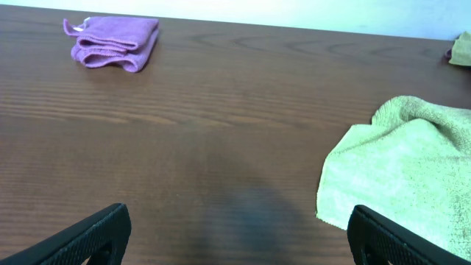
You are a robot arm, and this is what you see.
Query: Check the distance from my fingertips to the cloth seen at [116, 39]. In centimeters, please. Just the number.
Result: 37.3
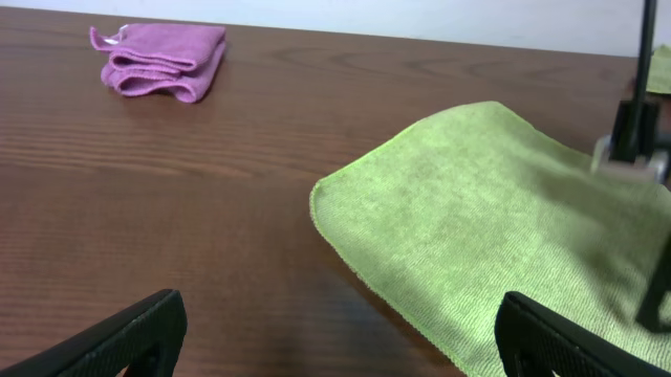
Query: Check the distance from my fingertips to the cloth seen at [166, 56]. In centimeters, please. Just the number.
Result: 37.3
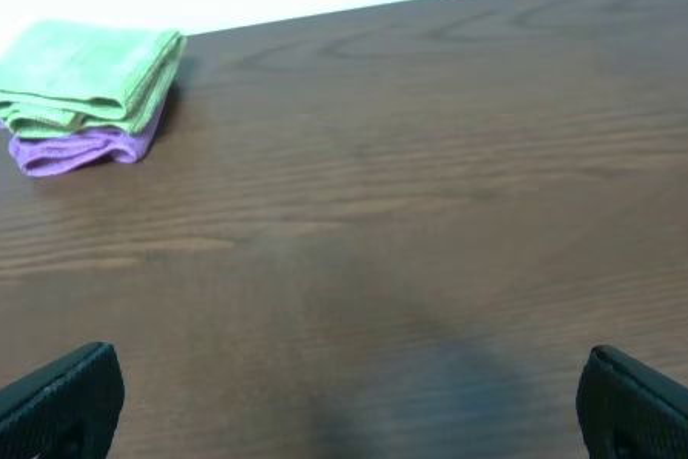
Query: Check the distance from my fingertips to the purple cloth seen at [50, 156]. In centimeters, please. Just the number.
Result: 39.3
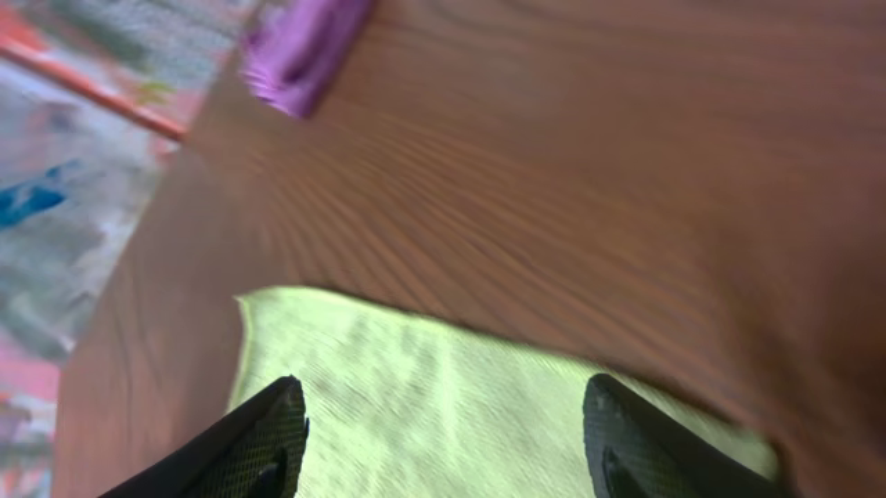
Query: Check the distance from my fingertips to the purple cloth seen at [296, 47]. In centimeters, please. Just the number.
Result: 37.7
